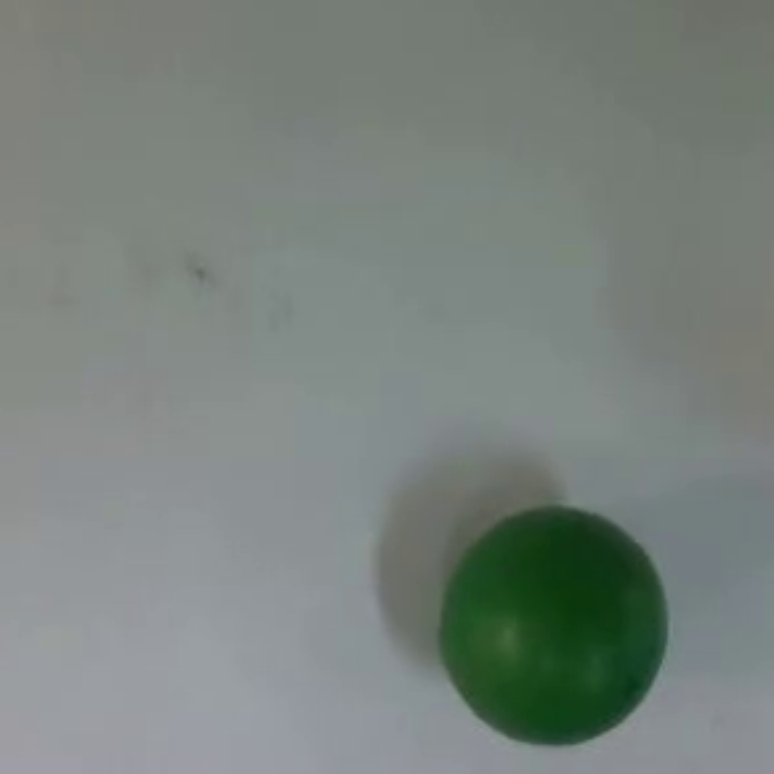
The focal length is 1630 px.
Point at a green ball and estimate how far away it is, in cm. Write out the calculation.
Position in the image: (557, 602)
Edge pixels: (554, 509), (554, 743)
Size in the image = 743 - 509 = 234 px
True size: about 4.3 cm
Distance = focal length * true size / size in the image = 1630 * 4.3 / 234 = 30.0 cm
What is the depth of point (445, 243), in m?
0.32
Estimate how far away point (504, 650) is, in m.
0.30
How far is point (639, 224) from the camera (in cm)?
34.5
